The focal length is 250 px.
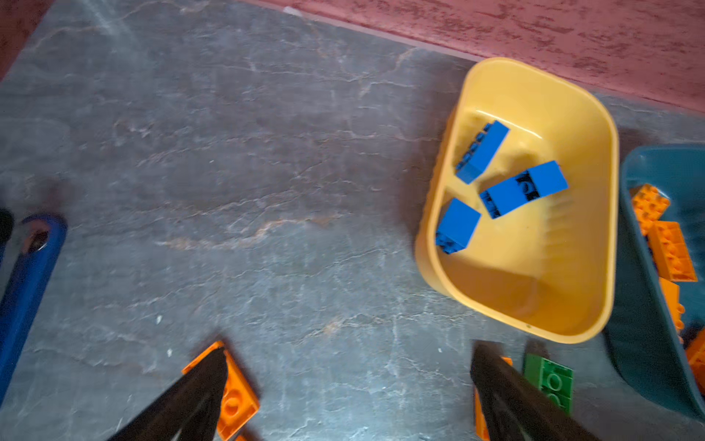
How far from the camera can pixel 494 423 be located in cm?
8.2

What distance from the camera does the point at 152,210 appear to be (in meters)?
0.248

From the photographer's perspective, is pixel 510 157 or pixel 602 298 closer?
pixel 602 298

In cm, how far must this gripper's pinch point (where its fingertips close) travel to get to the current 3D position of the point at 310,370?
15.8

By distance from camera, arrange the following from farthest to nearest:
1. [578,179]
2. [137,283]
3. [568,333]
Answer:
[578,179] > [137,283] > [568,333]

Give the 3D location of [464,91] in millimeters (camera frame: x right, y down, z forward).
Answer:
(112, -117, 243)

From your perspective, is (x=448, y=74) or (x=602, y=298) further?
(x=448, y=74)

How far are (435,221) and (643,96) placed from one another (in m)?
0.457

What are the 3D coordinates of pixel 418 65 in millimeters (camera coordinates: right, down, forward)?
(92, -190, 331)

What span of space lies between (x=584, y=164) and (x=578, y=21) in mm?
179

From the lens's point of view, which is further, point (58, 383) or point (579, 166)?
point (579, 166)

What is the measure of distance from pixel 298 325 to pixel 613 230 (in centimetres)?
29.6

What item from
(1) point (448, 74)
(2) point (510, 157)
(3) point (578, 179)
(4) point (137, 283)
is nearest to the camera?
(4) point (137, 283)

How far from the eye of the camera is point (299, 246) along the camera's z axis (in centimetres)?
25.4

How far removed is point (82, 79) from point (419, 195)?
1.298 ft

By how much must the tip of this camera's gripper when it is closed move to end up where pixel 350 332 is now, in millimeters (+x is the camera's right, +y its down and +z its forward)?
(1, 51, 145)

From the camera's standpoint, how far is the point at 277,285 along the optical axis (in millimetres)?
242

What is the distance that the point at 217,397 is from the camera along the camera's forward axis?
0.087m

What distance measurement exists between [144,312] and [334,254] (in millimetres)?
179

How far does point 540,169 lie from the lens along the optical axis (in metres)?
0.266

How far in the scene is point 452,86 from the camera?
1.075 ft

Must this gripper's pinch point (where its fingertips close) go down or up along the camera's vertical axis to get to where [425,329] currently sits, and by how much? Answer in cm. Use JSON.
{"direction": "down", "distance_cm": 5.2}

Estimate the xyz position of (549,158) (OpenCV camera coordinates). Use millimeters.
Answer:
(247, -69, 307)

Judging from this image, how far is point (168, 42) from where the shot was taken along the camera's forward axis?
299 millimetres

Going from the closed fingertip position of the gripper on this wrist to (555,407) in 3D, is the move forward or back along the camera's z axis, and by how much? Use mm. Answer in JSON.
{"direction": "back", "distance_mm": 29}

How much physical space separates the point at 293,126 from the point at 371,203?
0.404ft

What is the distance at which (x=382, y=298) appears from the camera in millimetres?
250
